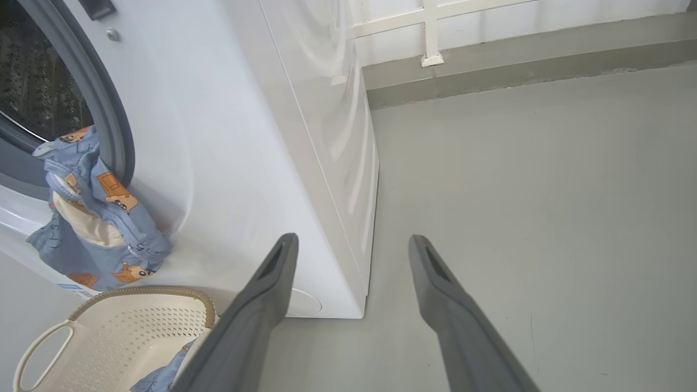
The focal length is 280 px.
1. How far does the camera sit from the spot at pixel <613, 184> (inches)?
Roughly 19.1 in from the viewpoint.
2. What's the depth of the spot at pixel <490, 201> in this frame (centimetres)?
That's 52.9 cm.
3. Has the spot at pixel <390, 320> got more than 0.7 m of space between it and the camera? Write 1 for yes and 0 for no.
0
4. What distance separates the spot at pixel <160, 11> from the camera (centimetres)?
15.1 cm.
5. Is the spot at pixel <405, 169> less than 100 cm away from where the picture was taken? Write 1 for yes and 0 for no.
1
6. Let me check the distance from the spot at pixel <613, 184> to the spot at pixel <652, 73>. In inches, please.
About 18.7 in.
